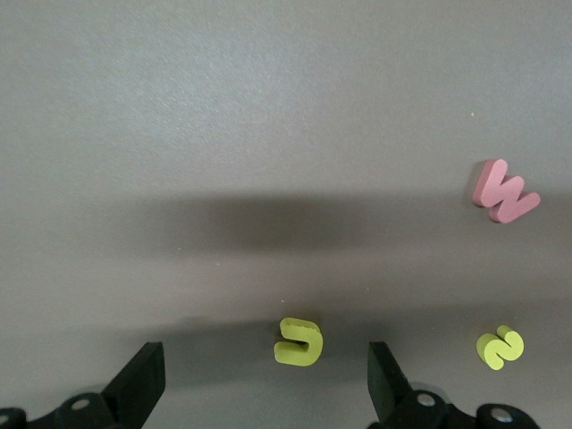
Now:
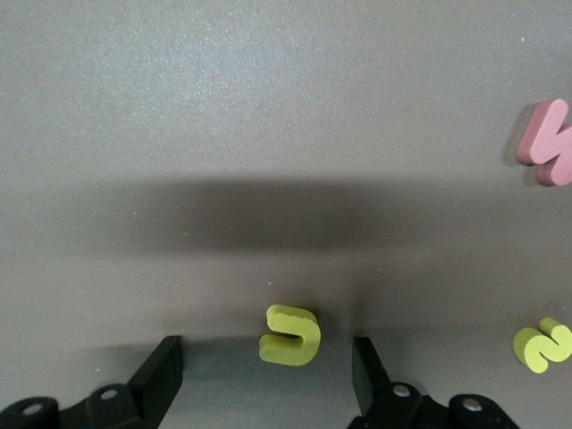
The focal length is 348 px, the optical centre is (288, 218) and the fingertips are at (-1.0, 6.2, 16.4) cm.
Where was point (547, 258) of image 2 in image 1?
[500, 278]
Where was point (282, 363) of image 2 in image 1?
[293, 364]
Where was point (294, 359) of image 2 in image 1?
[302, 361]
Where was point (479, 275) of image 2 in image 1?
[448, 291]
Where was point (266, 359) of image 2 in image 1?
[280, 361]
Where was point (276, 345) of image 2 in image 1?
[288, 349]
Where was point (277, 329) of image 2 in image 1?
[289, 337]
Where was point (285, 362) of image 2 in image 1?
[295, 363]
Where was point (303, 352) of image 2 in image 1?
[309, 355]
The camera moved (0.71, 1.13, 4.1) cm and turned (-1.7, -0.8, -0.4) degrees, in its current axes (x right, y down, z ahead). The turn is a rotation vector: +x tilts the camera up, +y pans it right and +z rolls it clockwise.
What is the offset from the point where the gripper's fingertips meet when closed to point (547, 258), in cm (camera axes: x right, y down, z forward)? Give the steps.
Same point in image 1: (500, 278)
Lens distortion: small
Corrected for the turn = (500, 278) rotated by (1.7, 0.8, 0.4) degrees = (505, 269)
Shift in x = 505 - 547 = -42 px
Pixels from centre = 505 - 288 = 217 px
Depth = (focal length · move right - pixels from centre · move ahead) / shift = (348 · 0.71 - 217 · 4.1) / (-42) = (247.08 - 889.7) / (-42) = -642.62 / (-42) = 15.3 cm
Right of the camera = (x - centre x) · depth / focal length = (547 - 288) · 15.3 / 348 = 11.4 cm
Down from the camera = (y - centre y) · depth / focal length = (258 - 218) · 15.3 / 348 = 1.8 cm
From the fingertips = (right, down, depth) - fingertips = (11.4, 1.8, 15.3) - (-1.0, 6.2, 16.4) = (12.4, -4.4, -1.1) cm
If I closed now, would that point be between the fingertips? no
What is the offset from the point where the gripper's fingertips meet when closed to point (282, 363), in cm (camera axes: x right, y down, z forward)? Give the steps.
Same point in image 1: (293, 364)
Lens distortion: small
Corrected for the turn = (293, 364) rotated by (1.7, 0.8, 0.4) degrees = (297, 352)
Shift in x = 297 - 282 = 15 px
Pixels from centre = 297 - 288 = 9 px
Depth = (focal length · move right - pixels from centre · move ahead) / shift = (348 · 0.71 - 9 · 4.1) / 15 = (247.08 - 36.9) / 15 = 210.18 / 15 = 14.0 cm
Right of the camera = (x - centre x) · depth / focal length = (282 - 288) · 14.0 / 348 = -0.2 cm
Down from the camera = (y - centre y) · depth / focal length = (363 - 218) · 14.0 / 348 = 5.8 cm
From the fingertips = (right, down, depth) - fingertips = (-0.2, 5.8, 14.0) - (-1.0, 6.2, 16.4) = (0.8, -0.4, -2.4) cm
If I closed now, would that point be between the fingertips? yes
